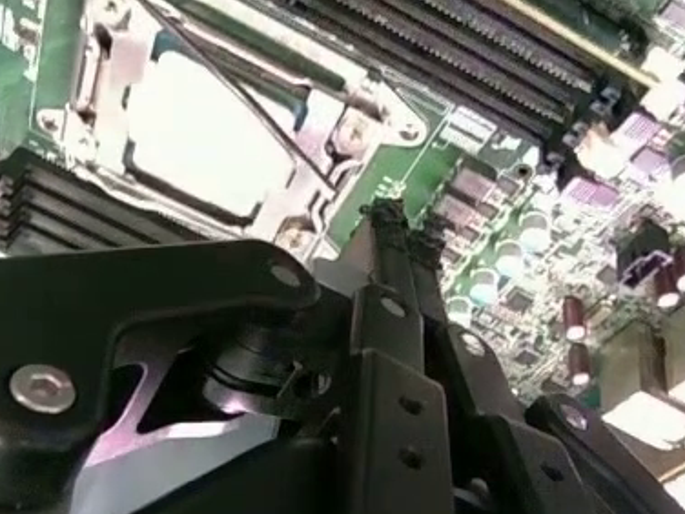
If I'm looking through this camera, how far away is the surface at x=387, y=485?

approx. 7.3 centimeters

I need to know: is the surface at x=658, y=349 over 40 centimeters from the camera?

no

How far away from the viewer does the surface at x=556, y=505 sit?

approx. 8.3 centimeters

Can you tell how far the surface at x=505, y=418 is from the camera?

approx. 9.9 centimeters

